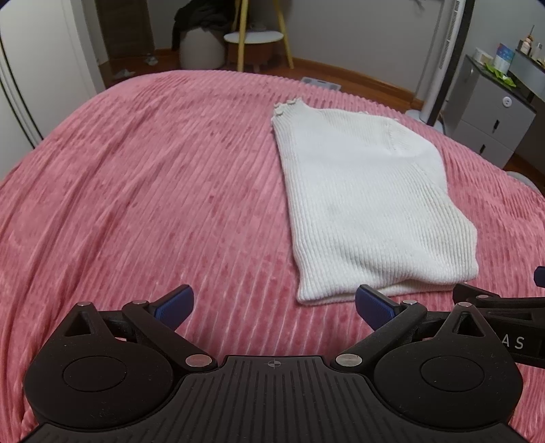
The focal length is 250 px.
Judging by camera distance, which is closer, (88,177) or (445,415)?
(445,415)

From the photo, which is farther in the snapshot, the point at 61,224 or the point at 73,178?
the point at 73,178

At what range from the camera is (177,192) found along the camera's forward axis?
12.07 inches

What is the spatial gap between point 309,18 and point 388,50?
572 millimetres

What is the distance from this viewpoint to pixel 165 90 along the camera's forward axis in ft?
1.421

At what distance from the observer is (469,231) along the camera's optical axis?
0.205 metres

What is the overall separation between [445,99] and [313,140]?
157.3 cm

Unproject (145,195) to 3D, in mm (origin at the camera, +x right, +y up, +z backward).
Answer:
(-164, 43, -303)

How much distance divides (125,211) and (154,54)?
7.946 feet

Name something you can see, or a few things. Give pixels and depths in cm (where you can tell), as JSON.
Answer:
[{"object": "folded white ribbed knit sweater", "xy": [368, 204]}, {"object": "pink ribbed fuzzy blanket", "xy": [153, 191], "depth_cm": 30.5}]

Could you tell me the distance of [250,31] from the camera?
1326mm

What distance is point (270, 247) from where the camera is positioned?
0.269 meters

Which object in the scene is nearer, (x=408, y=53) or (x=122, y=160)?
(x=122, y=160)

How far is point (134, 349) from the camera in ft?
0.201

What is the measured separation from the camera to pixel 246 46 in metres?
1.330

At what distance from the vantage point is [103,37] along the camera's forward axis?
176.6cm

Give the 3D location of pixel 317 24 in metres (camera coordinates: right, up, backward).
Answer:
(0.311, 1.387, -1.320)

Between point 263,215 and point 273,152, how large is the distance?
104mm
